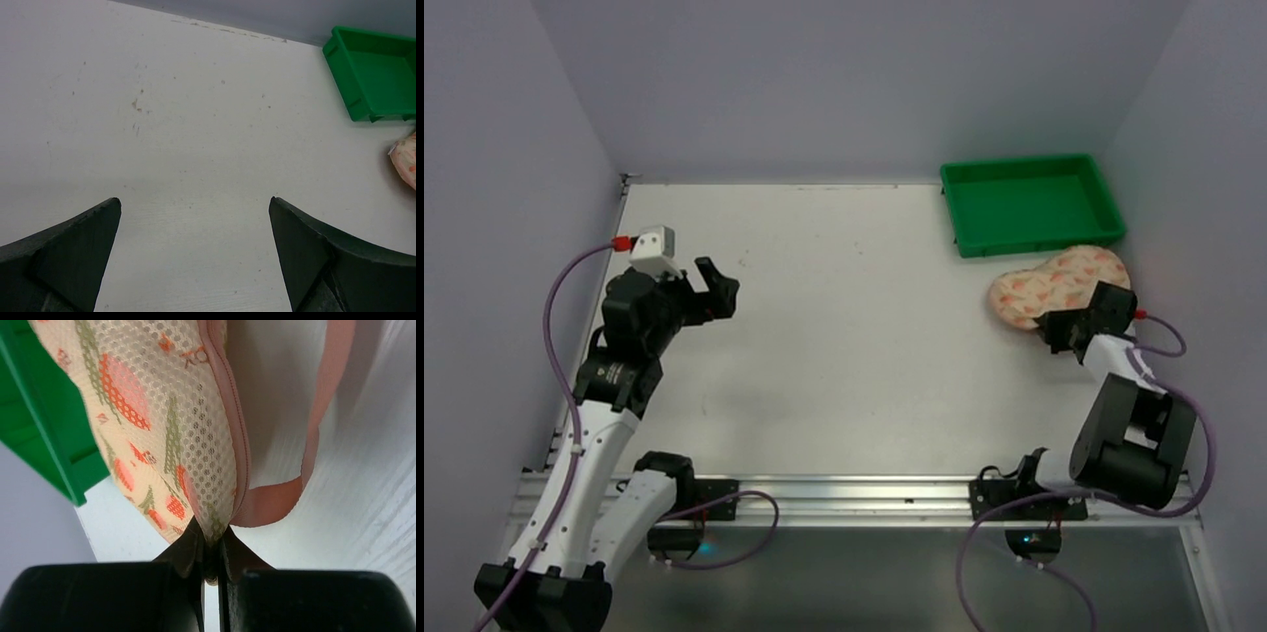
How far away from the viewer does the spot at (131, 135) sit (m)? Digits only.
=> 0.399
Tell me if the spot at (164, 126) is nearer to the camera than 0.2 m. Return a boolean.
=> false
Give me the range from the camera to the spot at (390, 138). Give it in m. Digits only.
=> 0.621
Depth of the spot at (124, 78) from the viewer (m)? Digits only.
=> 0.433
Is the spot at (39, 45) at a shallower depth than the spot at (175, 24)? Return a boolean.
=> true
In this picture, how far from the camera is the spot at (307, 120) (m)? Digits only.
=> 0.544
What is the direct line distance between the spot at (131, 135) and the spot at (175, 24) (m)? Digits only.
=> 0.274
